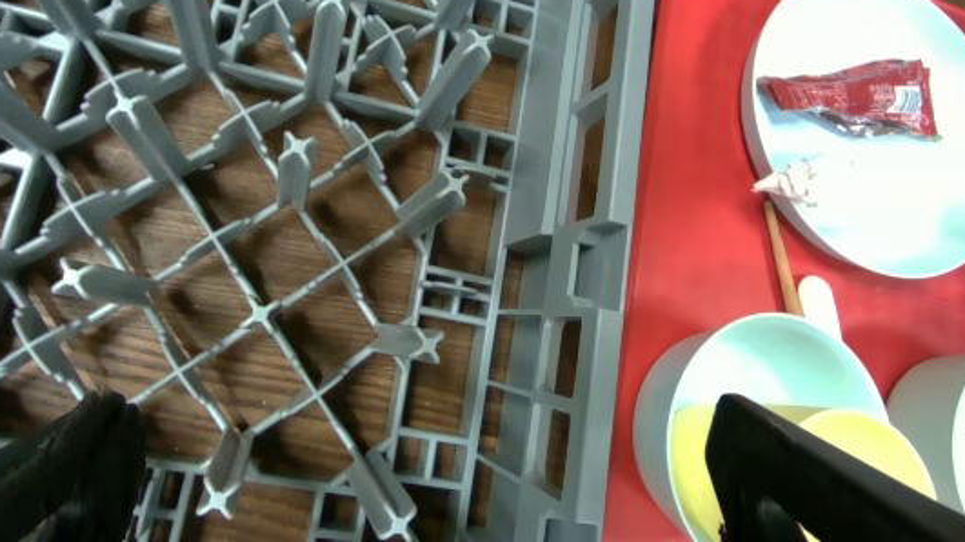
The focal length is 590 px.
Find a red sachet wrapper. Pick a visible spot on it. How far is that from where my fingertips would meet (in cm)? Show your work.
Where the fingertips would meet: at (420, 425), depth ≈ 9.5 cm
Red sachet wrapper: at (871, 97), depth ≈ 34.1 cm
Ahead = object depth − fingertip depth = 34.1 − 9.5 = 24.6 cm
Right of the fingertips ≈ 26.1 cm
Down from the fingertips ≈ -10.4 cm
Distance = √(ahead² + right² + down²) = √(24.6² + 26.1² + (-10.4)²) = 37.3 cm
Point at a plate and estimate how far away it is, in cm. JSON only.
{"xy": [907, 224], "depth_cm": 35.0}
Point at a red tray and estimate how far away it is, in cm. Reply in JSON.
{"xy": [702, 284], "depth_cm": 31.4}
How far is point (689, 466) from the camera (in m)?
0.234
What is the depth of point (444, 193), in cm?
19.2
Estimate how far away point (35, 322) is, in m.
0.226
